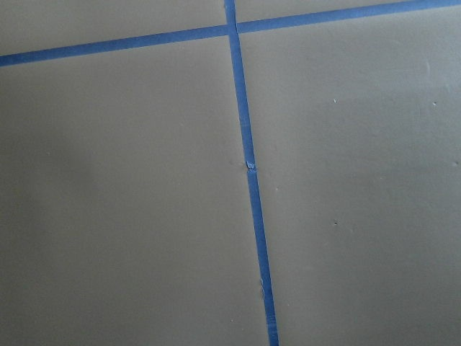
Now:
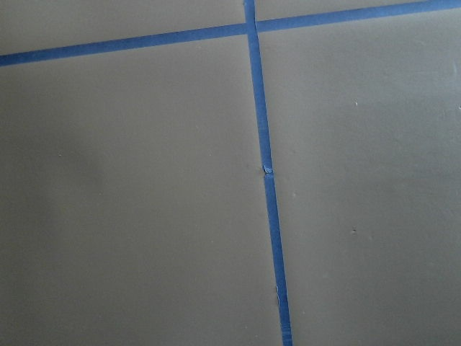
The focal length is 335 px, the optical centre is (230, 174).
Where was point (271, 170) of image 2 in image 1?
[253, 165]
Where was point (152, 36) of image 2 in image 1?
[137, 38]
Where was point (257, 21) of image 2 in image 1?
[238, 22]
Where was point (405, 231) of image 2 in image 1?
[385, 223]
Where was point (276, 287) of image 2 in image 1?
[260, 280]
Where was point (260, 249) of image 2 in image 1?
[244, 243]
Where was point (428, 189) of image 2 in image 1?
[406, 182]
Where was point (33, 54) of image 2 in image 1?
[22, 56]
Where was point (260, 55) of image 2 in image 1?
[241, 55]
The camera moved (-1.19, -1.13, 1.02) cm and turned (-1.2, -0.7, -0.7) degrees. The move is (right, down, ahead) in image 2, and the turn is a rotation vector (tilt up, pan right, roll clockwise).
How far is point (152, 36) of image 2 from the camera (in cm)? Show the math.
In image 1: (137, 38)
Lens distortion: small
With the camera's turn undone = (137, 38) rotated by (1.2, 0.7, 0.7) degrees = (142, 29)
Shift in x = 142 − 152 = -10 px
Pixels from centre = 142 − 230 = -88 px
Depth = (focal length × move right − pixels from centre × move ahead) / shift = (335 × (-1.19) − (-88) × 1.02) / (-10) = (-398.65 − (-89.76)) / (-10) = -308.89 / (-10) = 30.9 cm
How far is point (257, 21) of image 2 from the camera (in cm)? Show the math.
In image 1: (238, 22)
Lens distortion: small
With the camera's turn undone = (238, 22) rotated by (1.2, 0.7, 0.7) degrees = (244, 14)
Shift in x = 244 − 257 = -13 px
Pixels from centre = 244 − 230 = 14 px
Depth = (focal length × move right − pixels from centre × move ahead) / shift = (335 × (-1.19) − 14 × 1.02) / (-13) = (-398.65 − 14.28) / (-13) = -412.93 / (-13) = 31.8 cm
